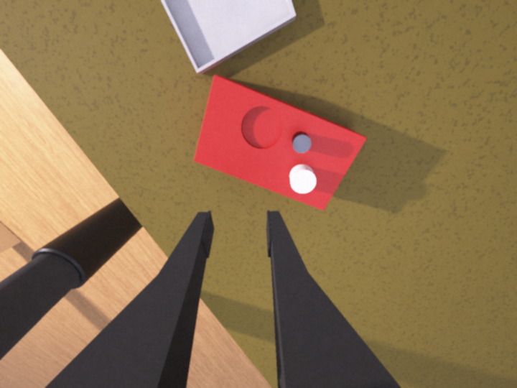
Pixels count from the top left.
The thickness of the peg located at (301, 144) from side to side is 0.6 in.
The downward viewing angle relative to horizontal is 64°.
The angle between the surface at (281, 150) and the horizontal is 0°.
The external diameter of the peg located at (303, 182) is 0.9 in.
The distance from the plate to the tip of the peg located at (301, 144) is 0.7 in.
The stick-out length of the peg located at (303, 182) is 0.7 in.
